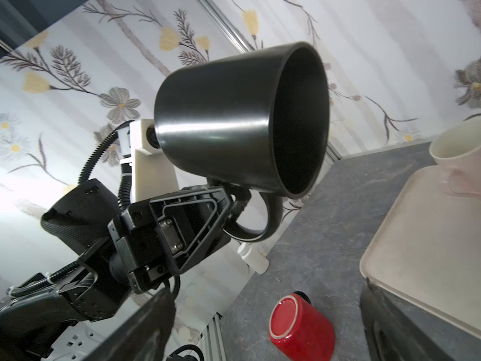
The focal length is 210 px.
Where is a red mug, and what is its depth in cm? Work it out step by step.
Position in the image: (300, 330)
Edge pixels: (282, 352), (322, 315)
Apparent span = √((322 - 282)² + (352 - 315)²) = 54 px
Actual span ≈ 8.9 cm
Depth = focal length · actual span / apparent span = 210 · 8.9 / 54 = 34.6 cm
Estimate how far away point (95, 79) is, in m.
0.649
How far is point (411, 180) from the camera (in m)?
0.473
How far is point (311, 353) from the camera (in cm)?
34.0
